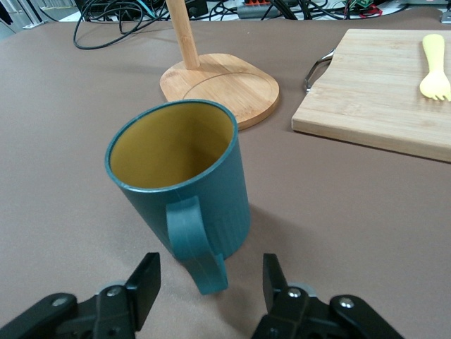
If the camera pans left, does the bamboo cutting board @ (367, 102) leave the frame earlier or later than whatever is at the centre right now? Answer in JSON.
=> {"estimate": "earlier"}
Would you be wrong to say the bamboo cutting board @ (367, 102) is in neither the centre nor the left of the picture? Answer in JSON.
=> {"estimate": "no"}
